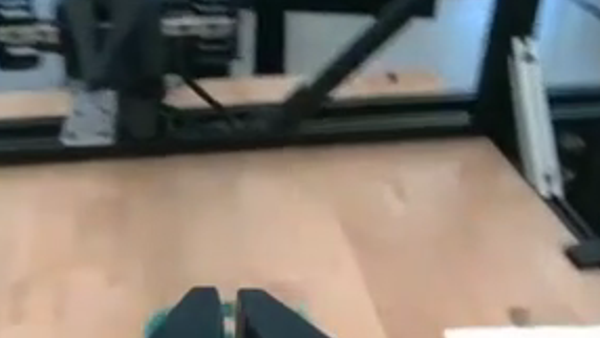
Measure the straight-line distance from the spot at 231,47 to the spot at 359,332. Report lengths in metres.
0.224
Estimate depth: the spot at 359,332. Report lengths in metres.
0.496
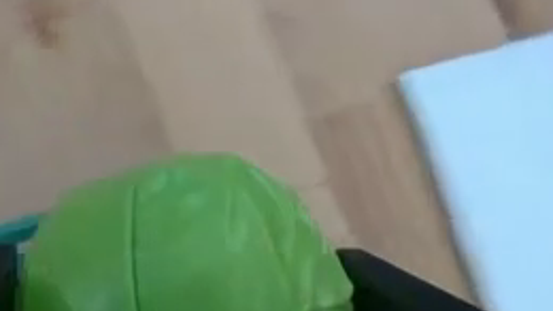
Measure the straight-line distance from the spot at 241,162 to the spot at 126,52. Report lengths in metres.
0.124
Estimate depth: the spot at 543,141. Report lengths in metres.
0.268
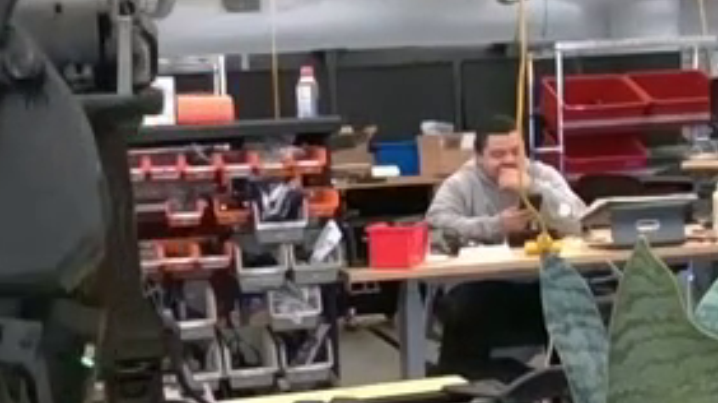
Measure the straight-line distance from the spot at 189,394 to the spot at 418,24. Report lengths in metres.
5.109
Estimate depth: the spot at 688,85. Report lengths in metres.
5.354
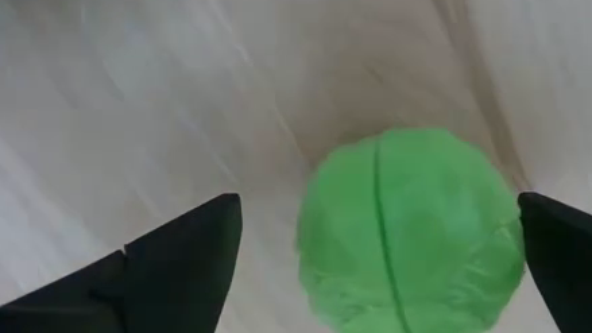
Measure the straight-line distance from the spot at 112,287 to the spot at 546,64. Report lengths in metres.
0.106
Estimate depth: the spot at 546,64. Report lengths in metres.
0.103
